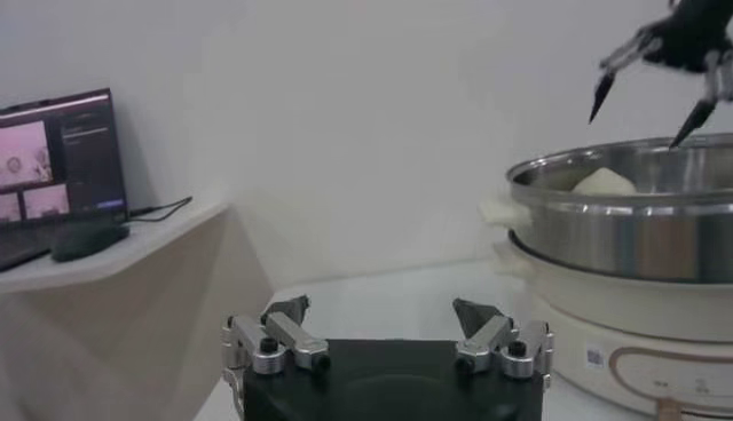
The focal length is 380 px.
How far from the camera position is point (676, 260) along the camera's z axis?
0.985ft

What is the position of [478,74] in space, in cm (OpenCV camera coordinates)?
(19.8, -24.7, 67.7)

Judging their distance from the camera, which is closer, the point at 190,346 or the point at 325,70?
the point at 325,70

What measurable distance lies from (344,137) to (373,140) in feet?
0.188

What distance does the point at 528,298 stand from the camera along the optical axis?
0.456 metres

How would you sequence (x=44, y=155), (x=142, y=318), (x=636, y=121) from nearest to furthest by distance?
(x=636, y=121) → (x=44, y=155) → (x=142, y=318)

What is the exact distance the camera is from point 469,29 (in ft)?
2.162

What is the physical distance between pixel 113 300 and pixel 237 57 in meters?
0.609

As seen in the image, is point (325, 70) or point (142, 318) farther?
point (142, 318)

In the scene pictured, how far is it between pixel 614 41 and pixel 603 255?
503 millimetres

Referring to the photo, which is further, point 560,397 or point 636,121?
point 636,121

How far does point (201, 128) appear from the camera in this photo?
2.428 feet

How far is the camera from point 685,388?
325 mm

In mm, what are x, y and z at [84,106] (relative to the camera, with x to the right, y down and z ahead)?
(-550, -203, 721)

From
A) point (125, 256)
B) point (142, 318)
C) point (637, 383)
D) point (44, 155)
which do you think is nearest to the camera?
point (637, 383)

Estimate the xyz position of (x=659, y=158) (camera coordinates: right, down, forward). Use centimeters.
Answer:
(38.1, -7.0, 48.8)

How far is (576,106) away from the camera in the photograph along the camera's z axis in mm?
676

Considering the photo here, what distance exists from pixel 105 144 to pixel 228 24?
33.2 centimetres

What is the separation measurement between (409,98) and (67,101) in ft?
2.175

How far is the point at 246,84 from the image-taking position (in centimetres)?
71.3

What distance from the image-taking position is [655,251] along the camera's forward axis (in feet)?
1.004

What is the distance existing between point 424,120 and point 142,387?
90.2 centimetres

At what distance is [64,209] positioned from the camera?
0.736 metres
